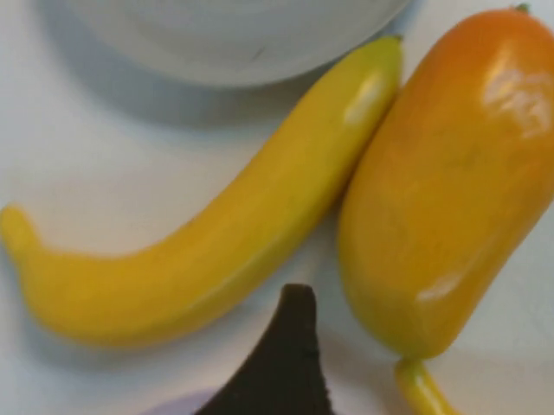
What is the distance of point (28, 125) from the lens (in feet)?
0.793

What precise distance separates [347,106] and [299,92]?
35mm

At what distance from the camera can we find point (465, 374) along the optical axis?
8.49 inches

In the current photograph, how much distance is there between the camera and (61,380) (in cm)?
23.9

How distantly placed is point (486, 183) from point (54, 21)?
0.197 meters

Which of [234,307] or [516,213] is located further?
[234,307]

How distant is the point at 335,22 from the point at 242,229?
0.098m

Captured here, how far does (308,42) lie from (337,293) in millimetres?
108

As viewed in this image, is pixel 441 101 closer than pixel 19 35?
Yes

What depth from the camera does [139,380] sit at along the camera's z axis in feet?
0.768

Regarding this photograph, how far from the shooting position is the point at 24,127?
24.2 centimetres

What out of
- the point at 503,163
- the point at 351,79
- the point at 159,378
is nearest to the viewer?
the point at 503,163

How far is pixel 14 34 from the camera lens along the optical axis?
243mm

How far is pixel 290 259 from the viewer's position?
22.7cm

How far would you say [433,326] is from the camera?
0.589 ft

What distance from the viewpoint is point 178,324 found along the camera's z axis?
0.657 feet

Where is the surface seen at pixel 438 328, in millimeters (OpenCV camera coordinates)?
(56, 39, 180)

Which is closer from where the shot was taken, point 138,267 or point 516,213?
point 516,213

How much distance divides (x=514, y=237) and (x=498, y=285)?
0.159 ft

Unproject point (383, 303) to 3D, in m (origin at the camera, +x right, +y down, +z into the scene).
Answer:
(0.038, 0.031, 0.181)

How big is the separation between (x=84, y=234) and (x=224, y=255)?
0.076 m

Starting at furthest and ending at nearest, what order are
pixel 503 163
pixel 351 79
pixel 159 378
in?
pixel 159 378 > pixel 351 79 > pixel 503 163

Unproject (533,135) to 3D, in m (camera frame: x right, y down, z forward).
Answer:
(0.081, -0.025, 0.164)
